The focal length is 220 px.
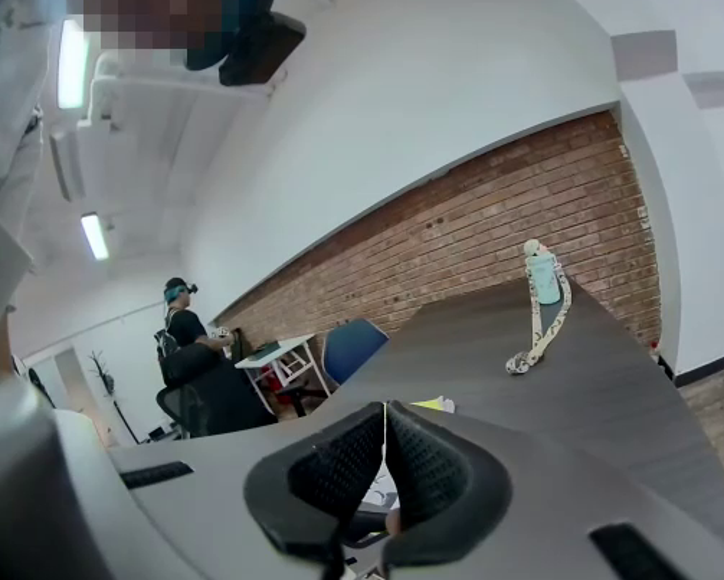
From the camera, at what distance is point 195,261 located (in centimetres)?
348.3

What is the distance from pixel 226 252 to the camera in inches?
102.18

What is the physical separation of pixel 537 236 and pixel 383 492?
1294mm

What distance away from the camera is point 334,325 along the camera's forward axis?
6.653 ft

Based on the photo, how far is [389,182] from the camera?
1208mm

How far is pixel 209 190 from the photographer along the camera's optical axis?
2513 mm

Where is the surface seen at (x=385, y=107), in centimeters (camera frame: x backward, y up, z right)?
(-107.6, 109.6, 11.6)

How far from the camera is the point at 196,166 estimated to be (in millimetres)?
2287

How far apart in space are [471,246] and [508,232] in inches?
9.04

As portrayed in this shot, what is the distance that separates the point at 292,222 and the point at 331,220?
0.432 metres

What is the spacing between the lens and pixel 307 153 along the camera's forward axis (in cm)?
148.1

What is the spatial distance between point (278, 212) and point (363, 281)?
0.983 metres

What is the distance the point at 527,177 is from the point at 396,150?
0.745 meters

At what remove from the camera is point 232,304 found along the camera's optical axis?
298.6cm

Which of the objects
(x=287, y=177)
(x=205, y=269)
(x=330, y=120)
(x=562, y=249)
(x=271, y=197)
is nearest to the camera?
(x=562, y=249)

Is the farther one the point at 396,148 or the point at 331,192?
the point at 331,192

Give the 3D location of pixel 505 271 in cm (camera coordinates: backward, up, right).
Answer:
(-109.0, 11.2, 82.4)

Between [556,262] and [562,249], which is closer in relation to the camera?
[556,262]

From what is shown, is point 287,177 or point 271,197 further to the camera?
point 271,197

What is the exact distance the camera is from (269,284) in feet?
8.106

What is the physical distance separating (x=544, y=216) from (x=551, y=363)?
0.945m

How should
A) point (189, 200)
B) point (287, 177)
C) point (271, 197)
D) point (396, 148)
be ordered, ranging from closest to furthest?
point (396, 148), point (287, 177), point (271, 197), point (189, 200)

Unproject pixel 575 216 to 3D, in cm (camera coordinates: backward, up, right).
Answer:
(-79.9, 39.6, 109.8)
